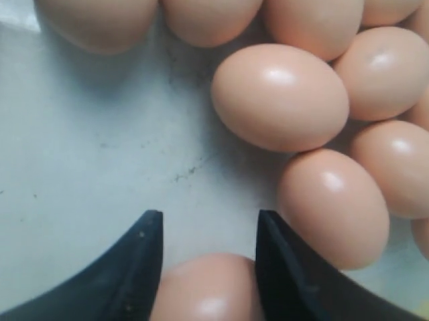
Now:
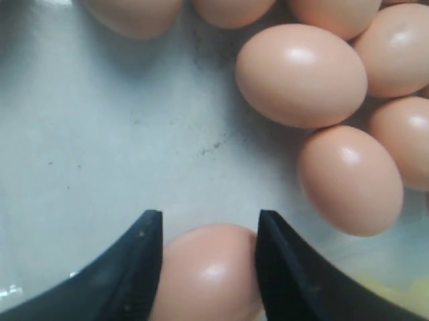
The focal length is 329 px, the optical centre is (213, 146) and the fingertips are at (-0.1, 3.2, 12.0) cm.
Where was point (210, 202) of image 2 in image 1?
[185, 233]
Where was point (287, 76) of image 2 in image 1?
[267, 97]
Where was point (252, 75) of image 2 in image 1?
[229, 95]
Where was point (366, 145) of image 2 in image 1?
[350, 170]
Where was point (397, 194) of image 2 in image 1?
[383, 222]
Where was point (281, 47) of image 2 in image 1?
[259, 66]
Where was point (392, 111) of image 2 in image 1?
[374, 135]
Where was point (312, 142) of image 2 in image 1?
[293, 166]
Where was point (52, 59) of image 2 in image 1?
[12, 79]
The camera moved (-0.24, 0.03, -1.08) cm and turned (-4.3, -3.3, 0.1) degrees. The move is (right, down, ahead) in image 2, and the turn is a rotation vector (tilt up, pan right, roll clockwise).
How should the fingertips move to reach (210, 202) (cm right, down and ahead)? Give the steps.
In image 1: (185, 233)
Lens distortion: small
Without the rotation = (185, 233) rotated by (4.3, 3.3, -0.1) degrees = (204, 207)
Disparity in x = 204 - 210 = -6 px, too small to triangulate
Estimated depth ≈ 16.3 cm
Right of the camera = (x - centre x) × depth / focal length = (210 - 213) × 16.3 / 329 = -0.1 cm
Down from the camera = (y - centre y) × depth / focal length = (202 - 146) × 16.3 / 329 = 2.8 cm
Offset = (right, down, depth) - fingertips = (-0.1, 2.8, 16.3) - (-0.1, 3.2, 12.0) = (0.0, -0.4, 4.3) cm
Between the fingers? no
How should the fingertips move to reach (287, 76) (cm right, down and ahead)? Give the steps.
In image 1: (267, 97)
Lens distortion: small
Without the rotation = (267, 97) rotated by (4.3, 3.3, -0.1) degrees = (287, 71)
Disparity in y = 71 - 76 = -5 px, too small to triangulate
Estimated depth ≈ 12.8 cm
Right of the camera = (x - centre x) × depth / focal length = (287 - 213) × 12.8 / 329 = 2.9 cm
Down from the camera = (y - centre y) × depth / focal length = (76 - 146) × 12.8 / 329 = -2.7 cm
Offset = (right, down, depth) - fingertips = (2.9, -2.7, 12.8) - (-0.1, 3.2, 12.0) = (3.0, -5.9, 0.8) cm
Between the fingers? no
